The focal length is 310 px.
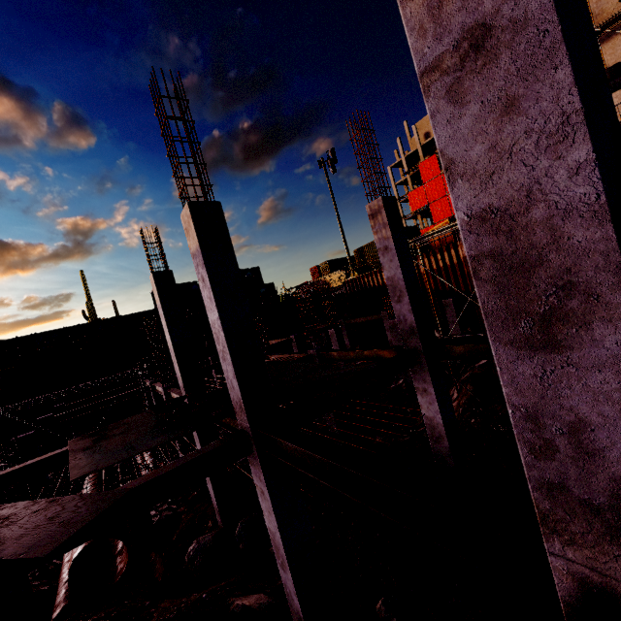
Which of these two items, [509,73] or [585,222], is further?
[509,73]

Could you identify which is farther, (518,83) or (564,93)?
(518,83)

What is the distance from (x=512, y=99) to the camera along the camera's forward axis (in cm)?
141

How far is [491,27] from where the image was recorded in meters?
1.41

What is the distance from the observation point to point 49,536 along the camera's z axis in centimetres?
371

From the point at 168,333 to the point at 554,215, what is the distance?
9.87 metres

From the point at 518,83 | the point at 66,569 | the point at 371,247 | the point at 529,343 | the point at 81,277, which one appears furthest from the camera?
the point at 81,277

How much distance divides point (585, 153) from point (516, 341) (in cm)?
88

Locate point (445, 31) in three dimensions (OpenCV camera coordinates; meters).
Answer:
(0.68, -1.41, 1.57)

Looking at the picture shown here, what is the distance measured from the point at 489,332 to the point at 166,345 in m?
29.2

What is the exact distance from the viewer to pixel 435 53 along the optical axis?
163cm

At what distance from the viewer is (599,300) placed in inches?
52.3

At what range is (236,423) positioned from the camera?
6922 mm

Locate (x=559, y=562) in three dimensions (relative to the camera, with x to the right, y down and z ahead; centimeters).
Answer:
(137, 139, 171)

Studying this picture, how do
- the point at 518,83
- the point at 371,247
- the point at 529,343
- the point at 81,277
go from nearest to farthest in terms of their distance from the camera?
the point at 518,83 < the point at 529,343 < the point at 371,247 < the point at 81,277

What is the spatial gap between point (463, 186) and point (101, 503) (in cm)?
553

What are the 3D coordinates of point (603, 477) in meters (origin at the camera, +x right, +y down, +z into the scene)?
(1.38, 0.79, 1.46)

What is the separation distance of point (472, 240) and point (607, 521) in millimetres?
1509

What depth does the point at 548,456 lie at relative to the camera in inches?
64.2

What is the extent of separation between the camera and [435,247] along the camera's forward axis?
23.0 meters

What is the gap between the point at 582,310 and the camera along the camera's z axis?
138 cm

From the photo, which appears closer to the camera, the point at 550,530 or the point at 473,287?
the point at 550,530

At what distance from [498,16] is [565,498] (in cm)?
235
